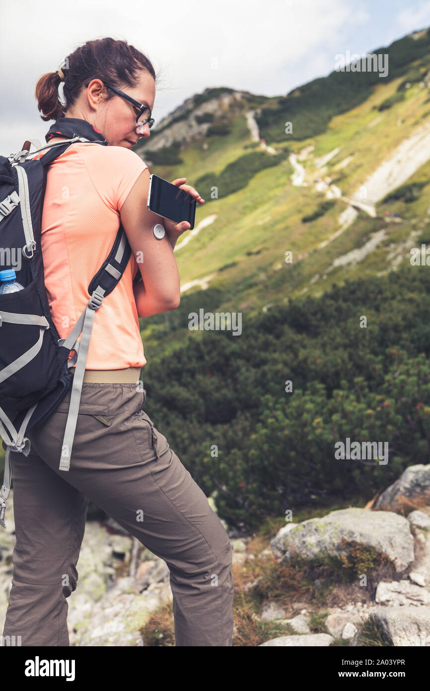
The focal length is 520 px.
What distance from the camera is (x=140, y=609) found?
16.8 feet

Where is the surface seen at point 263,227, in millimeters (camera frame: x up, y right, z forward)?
(8158, 3384, 36031)

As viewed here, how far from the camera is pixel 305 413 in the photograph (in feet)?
19.8

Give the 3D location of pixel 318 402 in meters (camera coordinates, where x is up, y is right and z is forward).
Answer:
(-0.71, 1.27, 6.41)

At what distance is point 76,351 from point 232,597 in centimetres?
115

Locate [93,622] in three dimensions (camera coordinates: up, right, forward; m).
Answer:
(-3.24, -1.42, 6.11)

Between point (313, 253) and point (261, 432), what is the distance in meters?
21.1

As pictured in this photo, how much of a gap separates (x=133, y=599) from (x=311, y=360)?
429 cm

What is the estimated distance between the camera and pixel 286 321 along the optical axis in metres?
11.6

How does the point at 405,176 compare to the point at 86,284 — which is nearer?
the point at 86,284

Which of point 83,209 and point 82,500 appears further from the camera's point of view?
point 82,500

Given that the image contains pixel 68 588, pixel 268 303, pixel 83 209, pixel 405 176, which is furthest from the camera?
pixel 405 176

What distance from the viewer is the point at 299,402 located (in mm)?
6301

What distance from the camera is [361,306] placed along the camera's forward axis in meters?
11.0

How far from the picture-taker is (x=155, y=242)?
1.86 meters

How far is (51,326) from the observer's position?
1.84 meters

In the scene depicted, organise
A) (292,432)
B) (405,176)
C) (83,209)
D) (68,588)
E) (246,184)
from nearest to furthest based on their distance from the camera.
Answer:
(83,209) → (68,588) → (292,432) → (405,176) → (246,184)

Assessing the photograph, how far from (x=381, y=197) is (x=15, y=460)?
106ft

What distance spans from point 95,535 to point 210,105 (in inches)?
2643

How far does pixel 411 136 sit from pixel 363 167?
3.43m

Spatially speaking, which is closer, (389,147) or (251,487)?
(251,487)

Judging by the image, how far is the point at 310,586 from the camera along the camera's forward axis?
12.6ft

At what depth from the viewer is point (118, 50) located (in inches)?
80.0
